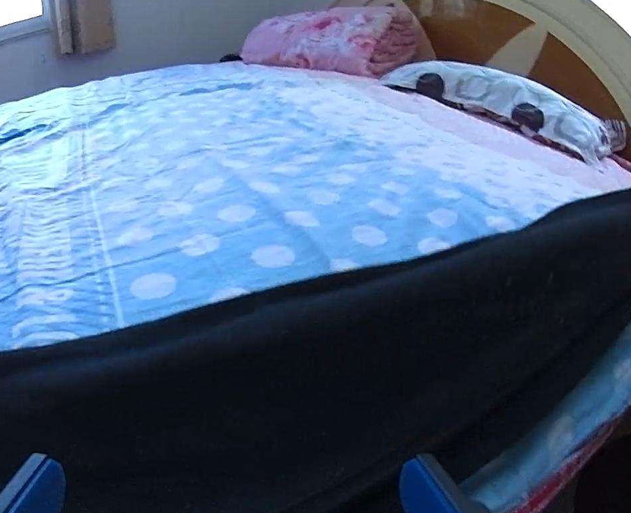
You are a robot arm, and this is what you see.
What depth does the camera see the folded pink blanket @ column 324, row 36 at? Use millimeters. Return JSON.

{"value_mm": 1210}

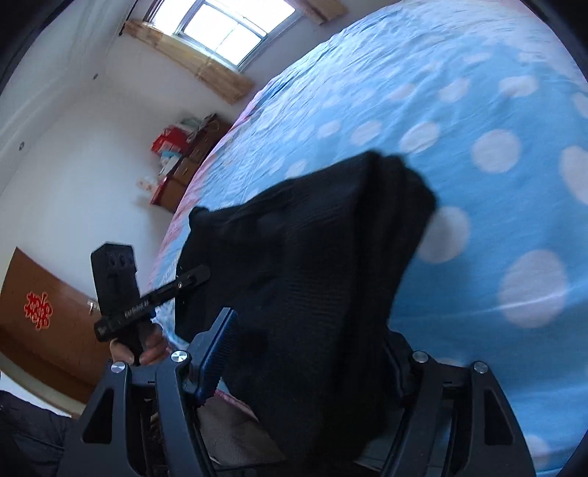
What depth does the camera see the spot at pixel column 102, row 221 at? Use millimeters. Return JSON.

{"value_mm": 1581}

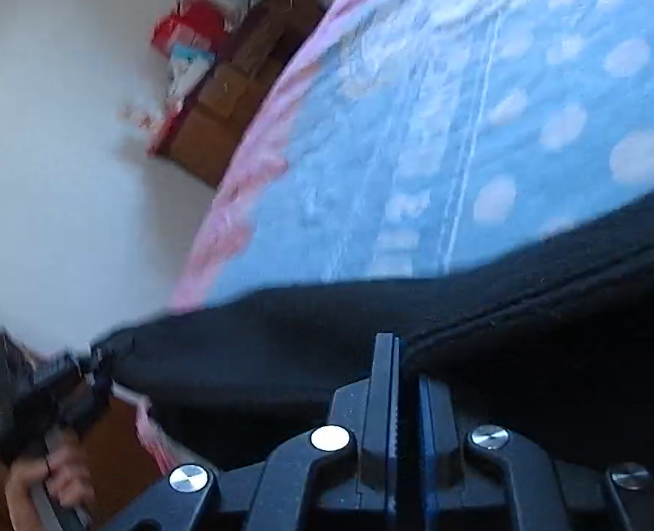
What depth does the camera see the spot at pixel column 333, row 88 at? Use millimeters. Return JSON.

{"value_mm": 606}

